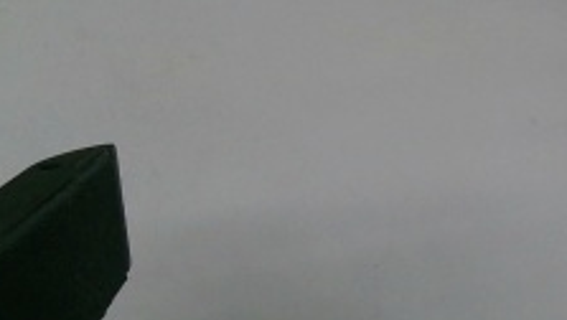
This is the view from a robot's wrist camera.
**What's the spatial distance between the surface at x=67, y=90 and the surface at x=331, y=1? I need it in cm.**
11.6 centimeters

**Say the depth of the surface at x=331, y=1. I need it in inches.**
9.8 inches

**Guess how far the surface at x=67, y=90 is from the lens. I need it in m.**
0.212 meters

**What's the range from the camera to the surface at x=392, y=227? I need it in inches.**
7.2 inches

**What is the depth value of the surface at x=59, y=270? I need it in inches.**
2.9 inches

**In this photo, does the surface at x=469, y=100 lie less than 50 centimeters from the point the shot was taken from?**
Yes

